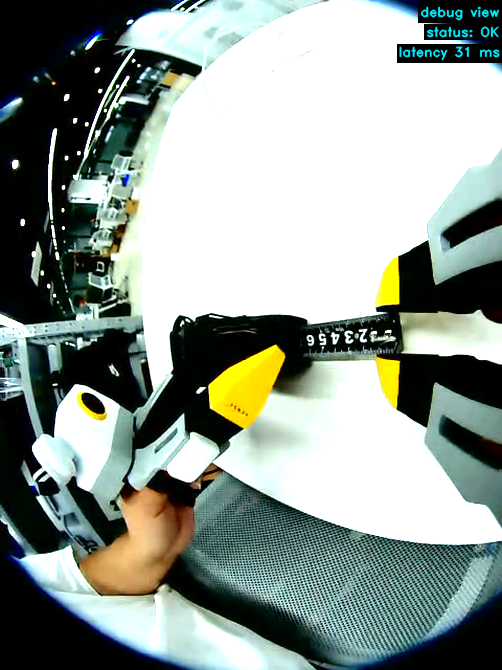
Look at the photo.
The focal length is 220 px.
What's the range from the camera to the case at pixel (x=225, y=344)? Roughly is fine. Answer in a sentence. From the viewpoint of this photo, the case at pixel (x=225, y=344) is 6 in away.
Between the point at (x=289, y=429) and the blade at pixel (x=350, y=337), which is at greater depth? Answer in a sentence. When the point at (x=289, y=429) and the blade at pixel (x=350, y=337) are compared by camera distance, the farther is the point at (x=289, y=429).
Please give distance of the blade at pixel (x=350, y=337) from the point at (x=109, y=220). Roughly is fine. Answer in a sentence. The real-world distance between the blade at pixel (x=350, y=337) and the point at (x=109, y=220) is approximately 163 in.
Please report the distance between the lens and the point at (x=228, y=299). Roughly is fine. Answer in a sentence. Measured from the camera, the point at (x=228, y=299) is 9 in away.
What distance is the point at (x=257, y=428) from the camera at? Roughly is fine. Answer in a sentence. The range from the camera to the point at (x=257, y=428) is 9 in.
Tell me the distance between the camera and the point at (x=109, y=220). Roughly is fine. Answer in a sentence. In camera coordinates, the point at (x=109, y=220) has a depth of 106 in.
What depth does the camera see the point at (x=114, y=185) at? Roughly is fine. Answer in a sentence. The camera's distance to the point at (x=114, y=185) comes out to 95 in.
